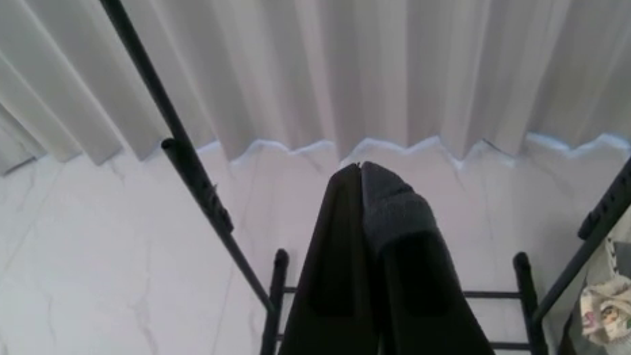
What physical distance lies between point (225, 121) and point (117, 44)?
1.346ft

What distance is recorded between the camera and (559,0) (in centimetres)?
108.0

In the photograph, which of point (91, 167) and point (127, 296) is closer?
point (127, 296)

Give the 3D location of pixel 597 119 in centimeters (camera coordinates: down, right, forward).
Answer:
(-18.4, 90.3, 138.1)

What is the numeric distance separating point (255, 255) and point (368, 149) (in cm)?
56.0

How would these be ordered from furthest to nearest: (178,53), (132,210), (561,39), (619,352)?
(132,210), (178,53), (561,39), (619,352)

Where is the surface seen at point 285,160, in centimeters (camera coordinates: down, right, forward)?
(-6.1, -11.0, 164.1)

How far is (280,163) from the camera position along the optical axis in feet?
5.363

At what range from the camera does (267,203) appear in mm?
1530

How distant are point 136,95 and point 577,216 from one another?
1513 millimetres

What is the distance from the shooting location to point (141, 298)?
1.363m

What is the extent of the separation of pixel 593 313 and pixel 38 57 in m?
1.612

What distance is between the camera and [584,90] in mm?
1308

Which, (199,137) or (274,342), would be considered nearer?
(274,342)

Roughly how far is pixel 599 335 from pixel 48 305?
149.5 centimetres

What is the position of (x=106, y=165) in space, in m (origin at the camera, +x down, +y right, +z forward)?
(-0.044, -0.809, 1.724)

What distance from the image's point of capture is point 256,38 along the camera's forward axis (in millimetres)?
1303

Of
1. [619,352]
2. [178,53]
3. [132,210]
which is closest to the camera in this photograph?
[619,352]

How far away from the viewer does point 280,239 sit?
143.3cm

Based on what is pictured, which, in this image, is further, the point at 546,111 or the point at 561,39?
the point at 546,111

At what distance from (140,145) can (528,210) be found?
1.401 m

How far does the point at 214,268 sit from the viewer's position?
4.579ft

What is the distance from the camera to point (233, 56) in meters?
1.394
